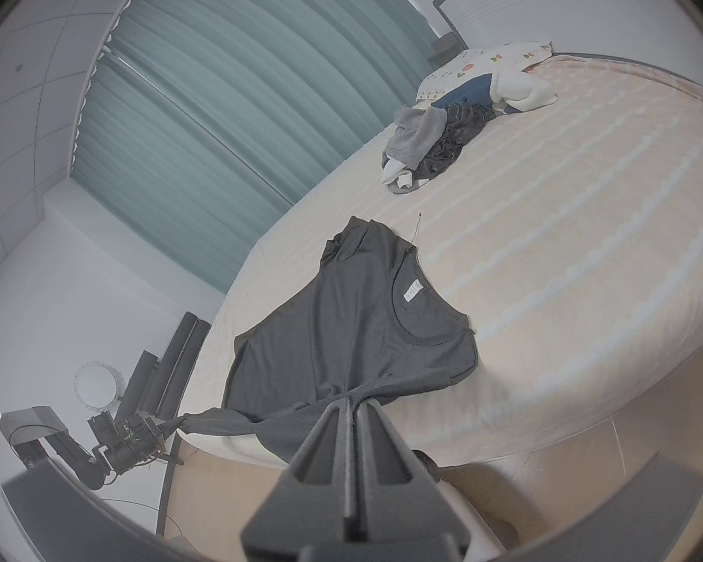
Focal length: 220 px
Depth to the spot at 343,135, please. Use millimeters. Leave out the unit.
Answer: 1473
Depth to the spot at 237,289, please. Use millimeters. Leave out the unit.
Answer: 1187
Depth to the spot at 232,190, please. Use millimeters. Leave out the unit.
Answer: 1719
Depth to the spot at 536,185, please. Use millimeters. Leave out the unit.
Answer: 251
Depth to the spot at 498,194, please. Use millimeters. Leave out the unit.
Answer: 299
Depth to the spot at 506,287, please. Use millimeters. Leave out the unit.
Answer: 215
